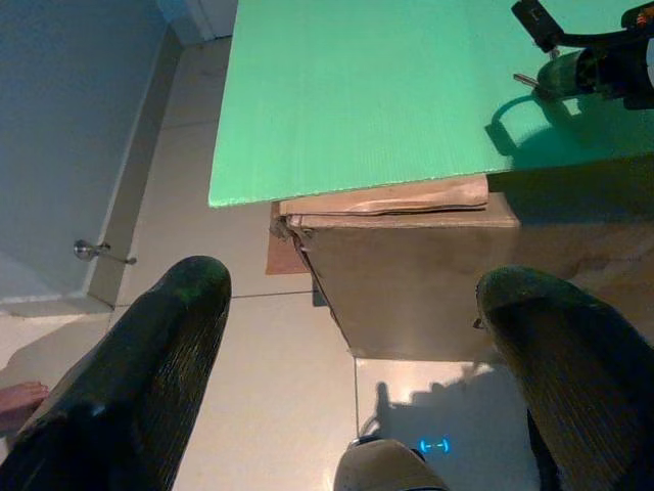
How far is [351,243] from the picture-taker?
1.109 feet

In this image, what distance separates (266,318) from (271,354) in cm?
7.2

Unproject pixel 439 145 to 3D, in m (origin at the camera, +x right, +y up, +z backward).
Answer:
(0.087, 0.079, -0.318)

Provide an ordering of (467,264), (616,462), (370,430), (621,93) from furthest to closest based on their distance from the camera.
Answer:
(370,430)
(467,264)
(621,93)
(616,462)

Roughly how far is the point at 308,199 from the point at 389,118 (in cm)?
9.9

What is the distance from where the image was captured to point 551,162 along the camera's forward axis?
296 millimetres

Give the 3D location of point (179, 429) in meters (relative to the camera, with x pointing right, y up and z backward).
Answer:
(-0.025, -0.030, -0.070)

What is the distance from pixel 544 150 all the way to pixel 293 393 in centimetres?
61.0

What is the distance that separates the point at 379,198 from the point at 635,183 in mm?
181

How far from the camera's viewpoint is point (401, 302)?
1.497 feet

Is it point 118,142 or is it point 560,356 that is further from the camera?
point 118,142

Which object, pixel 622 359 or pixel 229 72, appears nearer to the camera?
pixel 622 359

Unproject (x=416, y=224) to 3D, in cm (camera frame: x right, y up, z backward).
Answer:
(6.5, 1.8, -30.3)

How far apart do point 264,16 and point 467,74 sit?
0.234 m

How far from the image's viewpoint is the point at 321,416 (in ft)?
2.407

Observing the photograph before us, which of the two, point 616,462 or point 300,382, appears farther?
point 300,382

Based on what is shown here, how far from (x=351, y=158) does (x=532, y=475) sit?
1.970ft

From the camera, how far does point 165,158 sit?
1.041 metres

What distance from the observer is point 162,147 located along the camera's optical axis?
1059 mm

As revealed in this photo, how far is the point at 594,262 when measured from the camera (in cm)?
33.6

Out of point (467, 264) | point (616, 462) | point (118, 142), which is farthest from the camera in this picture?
point (118, 142)

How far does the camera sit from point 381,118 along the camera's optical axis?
34.1cm

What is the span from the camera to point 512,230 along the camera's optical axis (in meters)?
0.298
